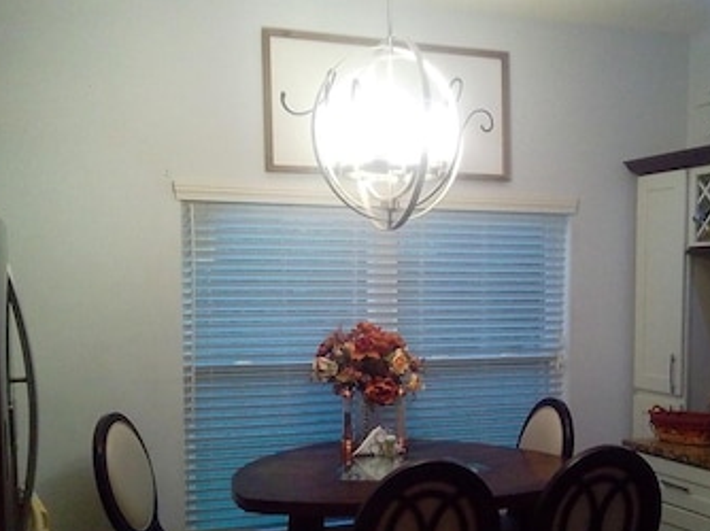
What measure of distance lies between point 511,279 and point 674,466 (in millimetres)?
1050

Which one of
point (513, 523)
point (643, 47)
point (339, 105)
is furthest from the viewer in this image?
point (643, 47)

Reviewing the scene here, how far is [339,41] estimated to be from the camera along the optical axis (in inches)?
151

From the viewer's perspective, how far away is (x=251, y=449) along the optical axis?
369 cm

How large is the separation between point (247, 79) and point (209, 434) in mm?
1356

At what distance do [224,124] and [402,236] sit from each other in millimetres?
820

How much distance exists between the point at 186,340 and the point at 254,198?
0.60 m

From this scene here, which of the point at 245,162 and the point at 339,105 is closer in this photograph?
the point at 339,105

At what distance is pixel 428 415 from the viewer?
154 inches

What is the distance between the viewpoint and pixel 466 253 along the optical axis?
3973 millimetres

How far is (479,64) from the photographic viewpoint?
158 inches

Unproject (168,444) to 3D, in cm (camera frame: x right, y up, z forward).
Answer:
(-69, -68, 360)

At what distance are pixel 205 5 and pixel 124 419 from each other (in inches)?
61.2

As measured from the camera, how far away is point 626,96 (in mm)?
4216

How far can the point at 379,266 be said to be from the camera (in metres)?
3.85

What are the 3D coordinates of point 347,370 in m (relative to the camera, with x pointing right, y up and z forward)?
(-0.02, -0.37, 3.36)

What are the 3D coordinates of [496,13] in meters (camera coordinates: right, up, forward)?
(0.59, 1.04, 4.01)

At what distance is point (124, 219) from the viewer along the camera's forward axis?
11.7 feet

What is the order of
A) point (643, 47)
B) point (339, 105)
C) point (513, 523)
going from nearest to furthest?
point (339, 105)
point (513, 523)
point (643, 47)

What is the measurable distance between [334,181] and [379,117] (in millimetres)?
257

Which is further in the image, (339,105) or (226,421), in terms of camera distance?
(226,421)

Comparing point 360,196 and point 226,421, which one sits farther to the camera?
point 226,421

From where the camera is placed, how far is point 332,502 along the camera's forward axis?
2662mm
